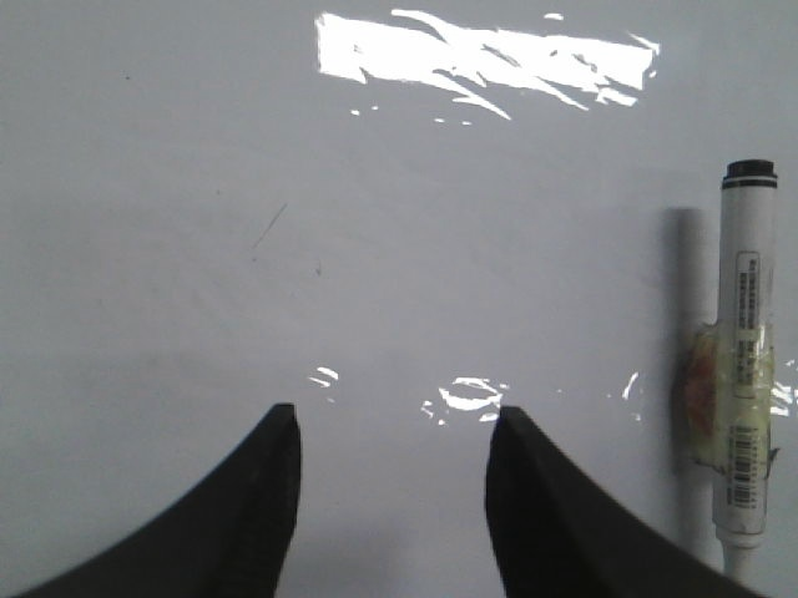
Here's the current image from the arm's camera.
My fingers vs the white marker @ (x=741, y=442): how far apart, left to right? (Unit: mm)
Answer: Right by 106 mm
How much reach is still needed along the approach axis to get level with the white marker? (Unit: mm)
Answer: 62 mm
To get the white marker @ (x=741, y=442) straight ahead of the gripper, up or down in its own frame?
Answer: Down
